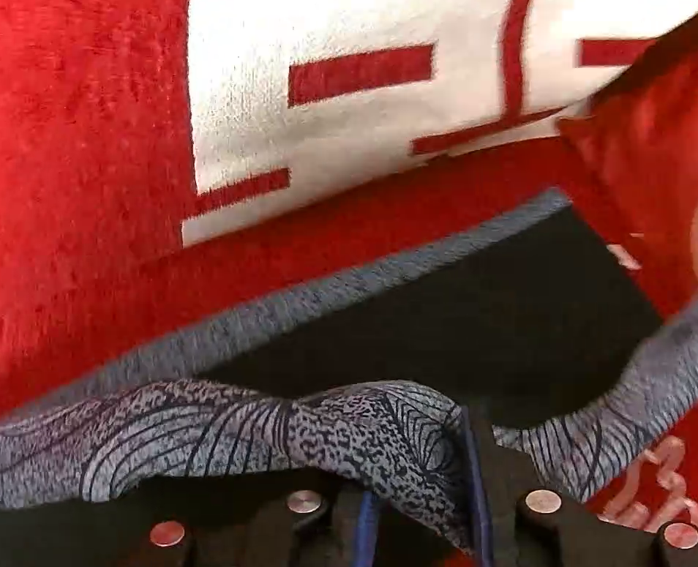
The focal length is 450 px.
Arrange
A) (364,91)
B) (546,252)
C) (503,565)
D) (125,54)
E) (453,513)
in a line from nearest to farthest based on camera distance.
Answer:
(503,565) → (453,513) → (125,54) → (364,91) → (546,252)

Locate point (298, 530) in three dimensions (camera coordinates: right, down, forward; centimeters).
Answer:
(-1.1, 4.4, 7.2)

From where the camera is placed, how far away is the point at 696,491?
0.223m

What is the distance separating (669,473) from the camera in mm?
228

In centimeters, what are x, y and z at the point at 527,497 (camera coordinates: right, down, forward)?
(3.2, 4.0, 7.2)

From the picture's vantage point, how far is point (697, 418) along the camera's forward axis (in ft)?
0.783

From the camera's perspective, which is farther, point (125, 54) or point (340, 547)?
point (125, 54)

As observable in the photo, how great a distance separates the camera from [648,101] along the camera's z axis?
0.272 m

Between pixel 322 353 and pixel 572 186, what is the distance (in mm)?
229

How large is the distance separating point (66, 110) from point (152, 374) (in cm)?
12.4

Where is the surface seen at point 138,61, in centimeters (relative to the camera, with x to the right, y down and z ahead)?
(-8.5, -8.5, 14.7)

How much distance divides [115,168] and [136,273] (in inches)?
2.77

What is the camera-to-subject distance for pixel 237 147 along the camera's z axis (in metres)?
0.194

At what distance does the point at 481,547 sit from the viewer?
2.61 inches

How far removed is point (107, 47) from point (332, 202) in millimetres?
162

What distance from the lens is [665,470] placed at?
229 mm

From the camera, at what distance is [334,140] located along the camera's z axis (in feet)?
0.698

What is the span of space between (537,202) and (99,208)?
0.889ft

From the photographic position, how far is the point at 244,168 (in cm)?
20.4

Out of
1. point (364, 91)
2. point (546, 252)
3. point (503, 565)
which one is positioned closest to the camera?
point (503, 565)

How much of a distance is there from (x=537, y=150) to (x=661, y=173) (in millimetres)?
101

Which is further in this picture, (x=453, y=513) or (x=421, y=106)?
(x=421, y=106)

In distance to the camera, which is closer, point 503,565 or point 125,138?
point 503,565
